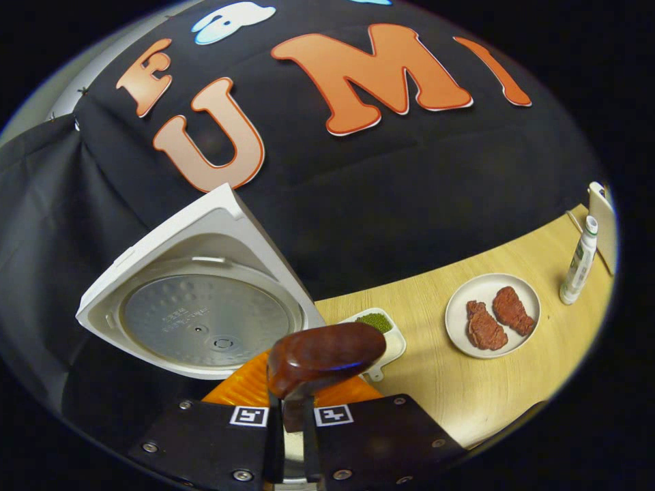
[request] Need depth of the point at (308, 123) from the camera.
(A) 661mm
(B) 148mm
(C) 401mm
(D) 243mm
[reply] (C)
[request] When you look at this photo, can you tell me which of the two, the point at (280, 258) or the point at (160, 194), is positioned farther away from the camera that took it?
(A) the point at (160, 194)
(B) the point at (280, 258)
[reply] (A)
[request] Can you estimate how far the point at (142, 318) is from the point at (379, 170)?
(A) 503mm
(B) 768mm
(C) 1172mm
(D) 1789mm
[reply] (A)
